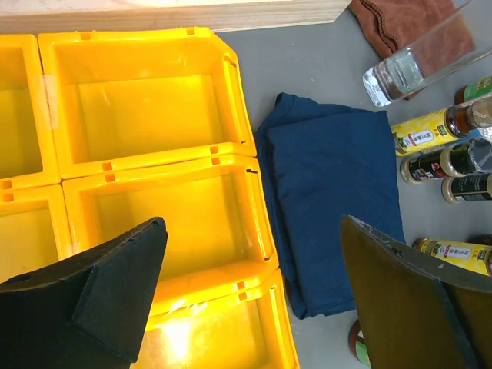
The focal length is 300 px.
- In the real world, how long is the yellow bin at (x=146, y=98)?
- 178 mm
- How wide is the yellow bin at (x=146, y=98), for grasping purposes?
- 119 mm
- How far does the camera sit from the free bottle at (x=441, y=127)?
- 330 mm
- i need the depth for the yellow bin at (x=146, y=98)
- 329 mm
